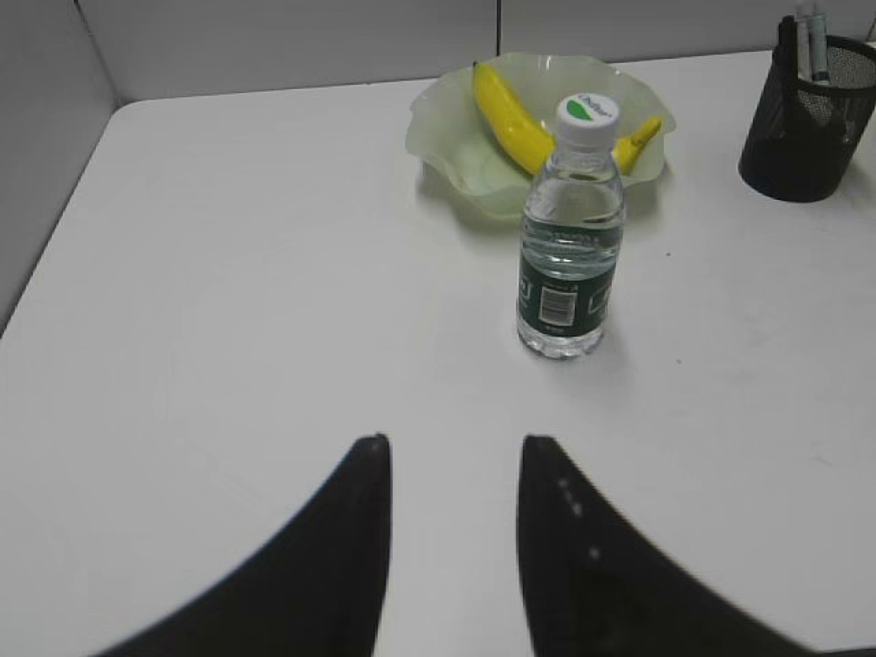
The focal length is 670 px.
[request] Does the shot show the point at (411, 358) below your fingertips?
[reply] Nope.
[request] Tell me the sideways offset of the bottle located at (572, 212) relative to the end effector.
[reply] About 67mm to the right.
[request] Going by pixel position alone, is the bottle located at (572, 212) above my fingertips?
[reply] Yep.
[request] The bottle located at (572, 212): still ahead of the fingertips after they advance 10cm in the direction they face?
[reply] yep
